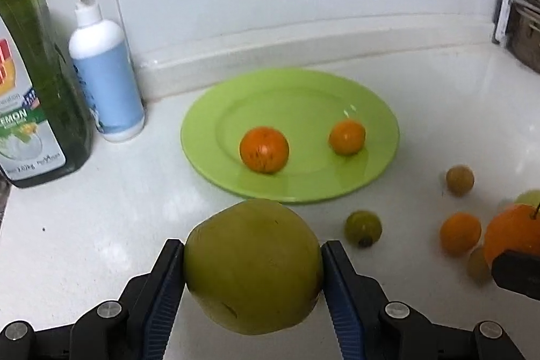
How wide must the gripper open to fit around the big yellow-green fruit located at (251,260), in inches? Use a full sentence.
Measured across, the big yellow-green fruit located at (251,260) comes to 1.8 in.
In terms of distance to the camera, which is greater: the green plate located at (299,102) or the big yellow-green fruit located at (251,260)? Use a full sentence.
Of the green plate located at (299,102) and the big yellow-green fruit located at (251,260), the one with the larger depth is the green plate.
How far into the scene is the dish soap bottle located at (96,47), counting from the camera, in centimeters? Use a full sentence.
Measured from the camera, the dish soap bottle located at (96,47) is 27.8 cm away.
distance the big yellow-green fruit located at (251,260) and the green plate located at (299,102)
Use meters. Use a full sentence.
Going straight from the big yellow-green fruit located at (251,260) to the green plate located at (299,102) covers 0.306 m.
